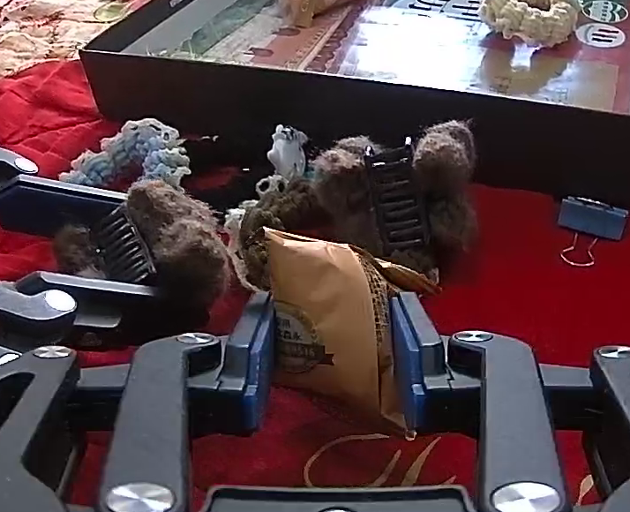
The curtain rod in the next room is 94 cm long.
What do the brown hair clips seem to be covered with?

They seem to be covered with fluffy faux fur.

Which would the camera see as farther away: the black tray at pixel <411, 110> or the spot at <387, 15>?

The spot at <387, 15> lies farther out.

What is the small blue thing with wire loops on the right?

It is a binder clip.

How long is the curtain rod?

94 cm

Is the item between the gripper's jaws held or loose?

Held

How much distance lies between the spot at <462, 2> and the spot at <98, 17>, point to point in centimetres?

27.0 cm or so.

